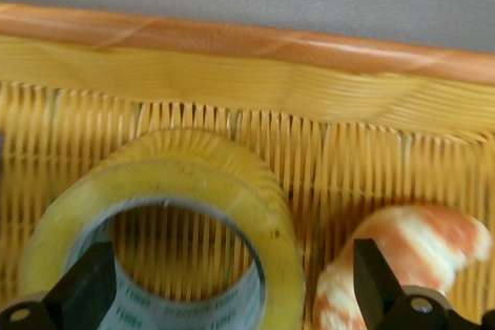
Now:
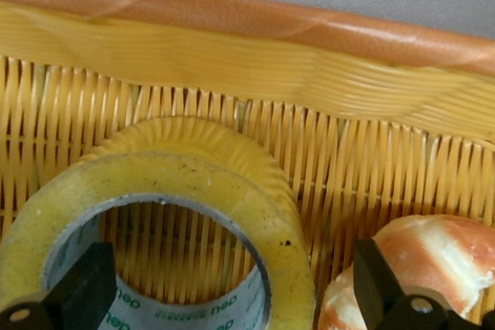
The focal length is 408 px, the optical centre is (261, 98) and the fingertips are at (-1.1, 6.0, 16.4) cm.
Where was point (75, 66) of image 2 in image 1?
[82, 89]
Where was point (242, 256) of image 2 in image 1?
[241, 253]
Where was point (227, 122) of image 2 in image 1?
[221, 131]
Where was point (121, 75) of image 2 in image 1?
[124, 94]
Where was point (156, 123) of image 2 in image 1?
[156, 135]
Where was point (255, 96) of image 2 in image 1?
[244, 106]
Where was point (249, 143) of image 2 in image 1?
[241, 149]
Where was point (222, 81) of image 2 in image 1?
[213, 95]
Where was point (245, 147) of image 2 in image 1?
[238, 153]
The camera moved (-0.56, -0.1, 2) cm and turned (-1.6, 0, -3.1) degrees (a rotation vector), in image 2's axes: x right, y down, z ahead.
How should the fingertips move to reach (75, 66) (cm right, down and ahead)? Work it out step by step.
Match in image 1: (82, 89)
Lens distortion: small
With the camera's turn undone = (82, 89) rotated by (1.6, 0, 3.1) degrees = (83, 68)
Shift in x = 83 - 75 = 8 px, too small to triangulate
Depth by eye ~ 16.7 cm
Right of the camera = (x - centre x) * depth / focal length = (75 - 261) * 16.7 / 408 = -7.6 cm
Down from the camera = (y - centre y) * depth / focal length = (66 - 98) * 16.7 / 408 = -1.3 cm
From the fingertips = (right, down, depth) - fingertips = (-7.6, -1.3, 16.7) - (-1.1, 6.0, 16.4) = (-6.5, -7.3, 0.3) cm
Between the fingers? no
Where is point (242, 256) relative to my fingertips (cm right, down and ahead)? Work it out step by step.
Match in image 1: (241, 253)
Lens distortion: small
With the camera's turn undone = (241, 253) rotated by (1.6, 0, 3.1) degrees = (233, 239)
Shift in y = 239 - 256 = -17 px
Pixels from centre = 239 - 98 = 141 px
Depth = (focal length * move down - pixels from centre * move ahead) / shift = (408 * (-0.1) - 141 * 2) / (-17) = (-40.8 - 282) / (-17) = -322.8 / (-17) = 19.0 cm
Right of the camera = (x - centre x) * depth / focal length = (242 - 261) * 19.0 / 408 = -0.9 cm
Down from the camera = (y - centre y) * depth / focal length = (256 - 98) * 19.0 / 408 = 7.4 cm
From the fingertips = (right, down, depth) - fingertips = (-0.9, 7.4, 19.0) - (-1.1, 6.0, 16.4) = (0.2, 1.4, 2.6) cm
Between the fingers? no
